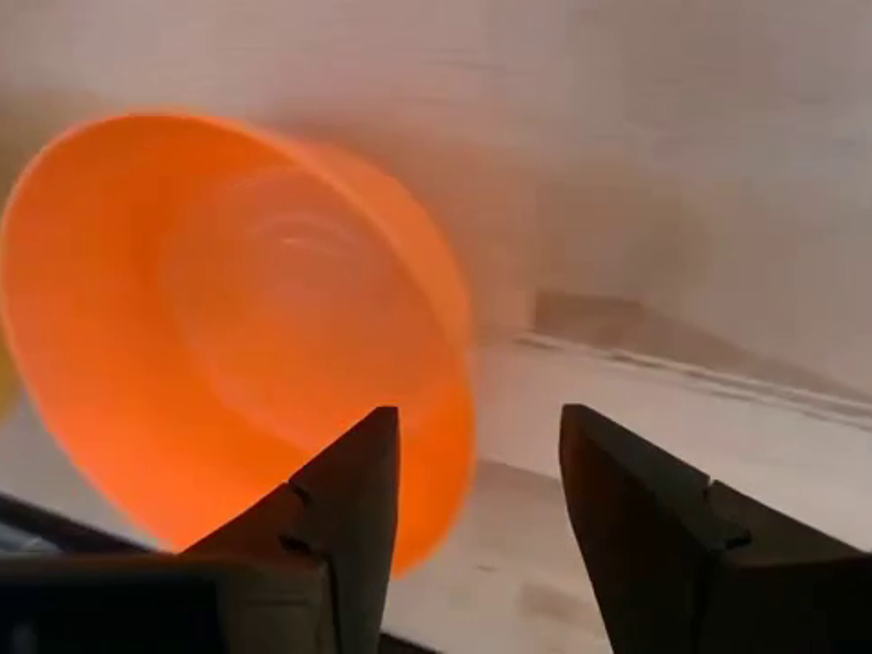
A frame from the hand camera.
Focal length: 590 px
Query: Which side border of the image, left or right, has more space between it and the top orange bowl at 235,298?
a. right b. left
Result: a
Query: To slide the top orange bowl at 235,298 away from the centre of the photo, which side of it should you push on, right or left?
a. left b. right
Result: b
